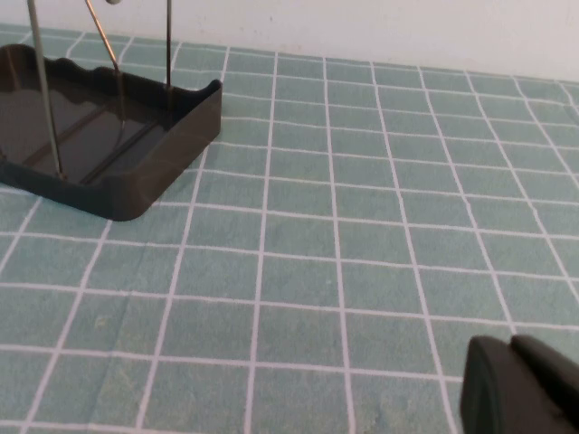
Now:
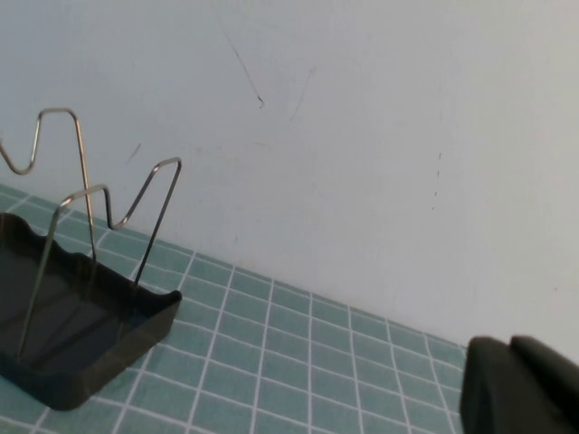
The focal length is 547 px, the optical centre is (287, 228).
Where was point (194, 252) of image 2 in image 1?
[227, 47]
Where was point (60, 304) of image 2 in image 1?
[95, 124]
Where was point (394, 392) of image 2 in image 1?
[489, 140]
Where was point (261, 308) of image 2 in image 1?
[317, 88]
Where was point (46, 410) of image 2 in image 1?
[108, 222]
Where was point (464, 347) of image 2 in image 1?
[562, 81]
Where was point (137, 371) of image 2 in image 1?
[195, 171]
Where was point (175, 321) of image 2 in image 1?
[224, 118]
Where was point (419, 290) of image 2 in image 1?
[499, 24]
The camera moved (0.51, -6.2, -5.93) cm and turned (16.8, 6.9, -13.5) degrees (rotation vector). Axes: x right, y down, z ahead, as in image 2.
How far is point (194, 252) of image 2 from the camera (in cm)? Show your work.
In image 1: (227, 47)
Lens distortion: small
Without the rotation = (227, 47) rotated by (-16.8, -6.9, 13.5) degrees = (189, 195)
Disparity in y = 195 − 252 = -57 px
Pixels from centre = 195 − 228 = -33 px
Depth = (focal length × move down − pixels from centre × move ahead) ÷ disparity = (547 × (-6.2) − (-33) × (-5.93)) ÷ (-57) = (-3391.4 − 195.69) ÷ (-57) = -3587.09 ÷ (-57) = 62.9 cm
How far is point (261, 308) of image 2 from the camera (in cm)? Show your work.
In image 1: (317, 88)
Lens distortion: small
Without the rotation = (317, 88) rotated by (-16.8, -6.9, 13.5) degrees = (264, 253)
Disparity in y = 253 − 308 = -55 px
Pixels from centre = 253 − 228 = 25 px
Depth = (focal length × move down − pixels from centre × move ahead) ÷ disparity = (547 × (-6.2) − 25 × (-5.93)) ÷ (-55) = (-3391.4 − (-148.25)) ÷ (-55) = -3243.15 ÷ (-55) = 59.0 cm
